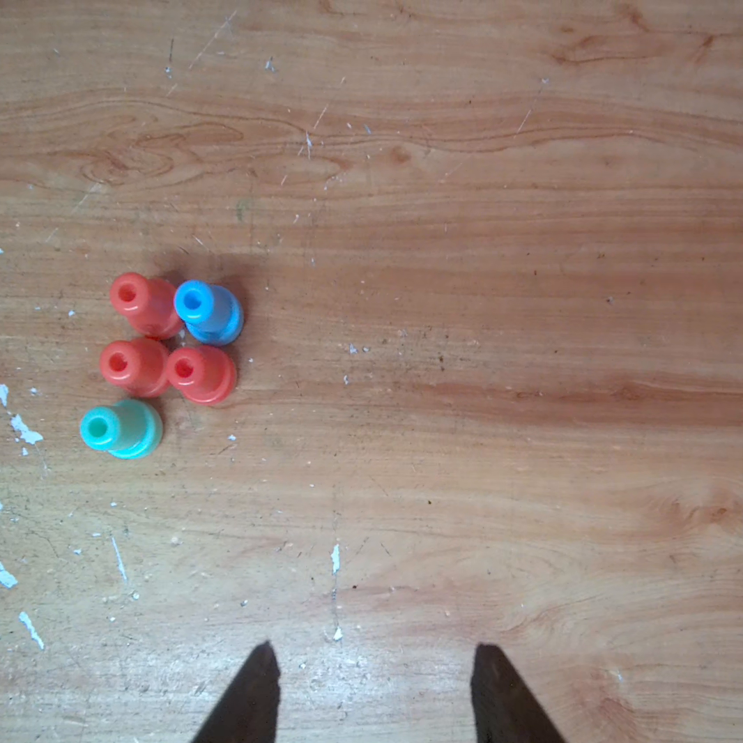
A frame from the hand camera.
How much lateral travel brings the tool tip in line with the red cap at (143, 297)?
It comes to 10.1cm left.

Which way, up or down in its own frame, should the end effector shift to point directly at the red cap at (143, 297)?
Go up.

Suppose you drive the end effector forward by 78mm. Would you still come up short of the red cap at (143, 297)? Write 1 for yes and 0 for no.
1

